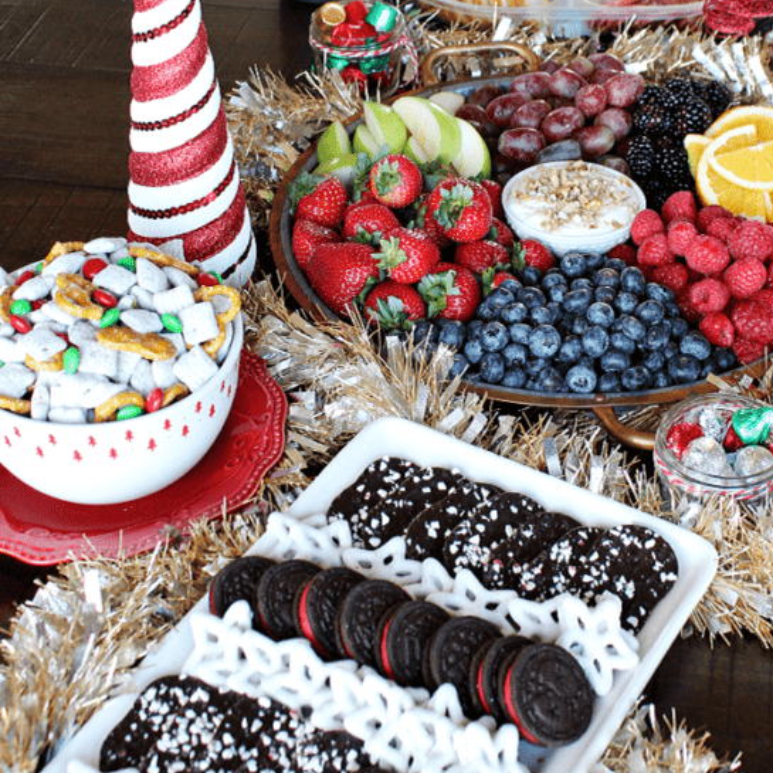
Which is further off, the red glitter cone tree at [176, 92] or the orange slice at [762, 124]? orange slice
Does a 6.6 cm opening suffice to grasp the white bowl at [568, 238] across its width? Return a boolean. False
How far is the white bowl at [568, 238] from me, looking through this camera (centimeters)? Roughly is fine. 119
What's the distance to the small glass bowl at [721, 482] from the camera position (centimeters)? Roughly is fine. 101
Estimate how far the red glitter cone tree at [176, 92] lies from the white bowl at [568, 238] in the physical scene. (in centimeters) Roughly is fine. 28
